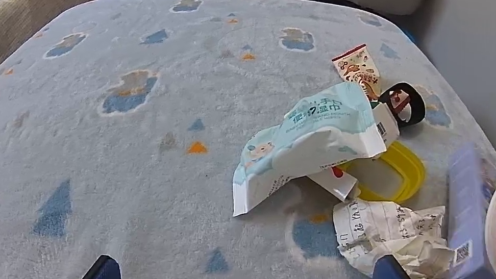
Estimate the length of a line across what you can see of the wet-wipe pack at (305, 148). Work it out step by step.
Physical size ≈ 4.6 cm
Endpoints: (289, 111), (316, 174)
Apparent size = √((316 − 289)² + (174 − 111)²) = 69 px
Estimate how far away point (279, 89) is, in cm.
32.0
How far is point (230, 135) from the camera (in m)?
0.265
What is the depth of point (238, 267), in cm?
18.6
